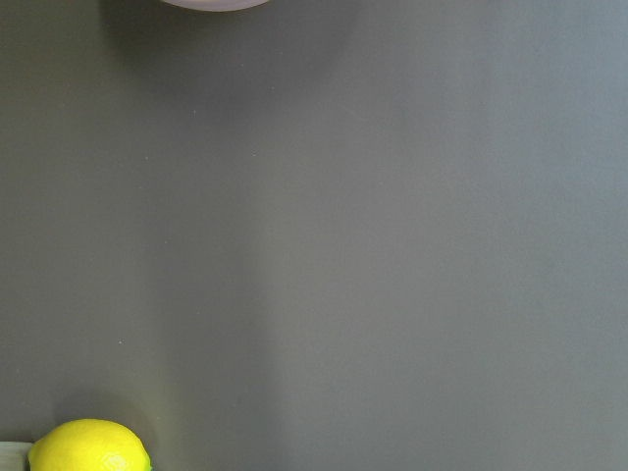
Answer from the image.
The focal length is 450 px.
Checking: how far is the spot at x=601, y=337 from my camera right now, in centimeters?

36.8 centimeters.

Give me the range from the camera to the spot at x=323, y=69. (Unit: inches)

13.7 inches.

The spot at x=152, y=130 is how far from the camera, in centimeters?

35.7 centimeters.

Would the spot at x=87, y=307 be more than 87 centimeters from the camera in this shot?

No.

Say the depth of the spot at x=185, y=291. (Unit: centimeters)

37.2 centimeters.

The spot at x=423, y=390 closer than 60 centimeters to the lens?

Yes.

